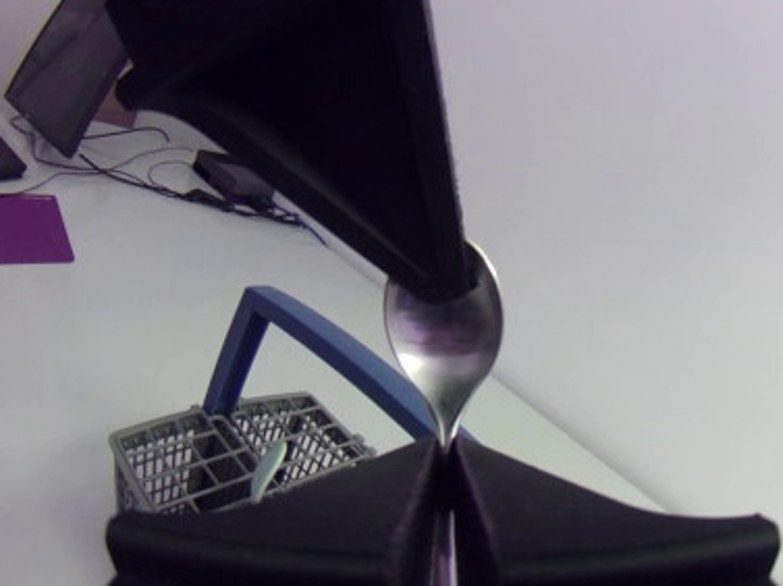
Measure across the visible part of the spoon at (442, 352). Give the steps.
Real size ≈ 2.7 cm
Opposite edges: (403, 372), (504, 323)
Apparent size = √((504 - 403)² + (372 - 323)²) = 112 px
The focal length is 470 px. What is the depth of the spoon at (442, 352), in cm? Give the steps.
Distance from the camera = focal length · real size / apparent size = 470 · 2.7 / 112 = 11.3 cm
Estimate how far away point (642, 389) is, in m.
0.673
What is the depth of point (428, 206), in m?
0.088
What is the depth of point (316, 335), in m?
0.193
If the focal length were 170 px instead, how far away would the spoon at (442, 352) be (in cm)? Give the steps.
Distance from the camera = focal length · real size / apparent size = 170 · 2.7 / 112 = 4.1 cm
